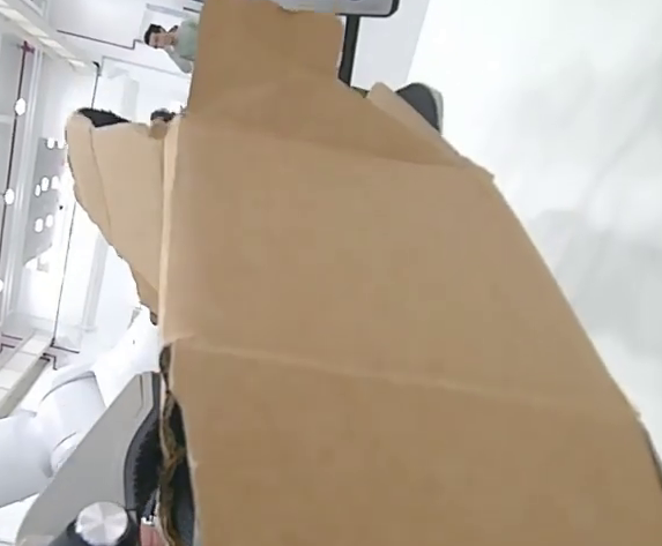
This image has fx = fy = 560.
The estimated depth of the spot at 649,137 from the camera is 32.4 centimeters.
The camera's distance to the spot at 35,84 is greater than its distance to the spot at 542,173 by 586.6 centimeters.
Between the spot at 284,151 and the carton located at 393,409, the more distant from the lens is the spot at 284,151.
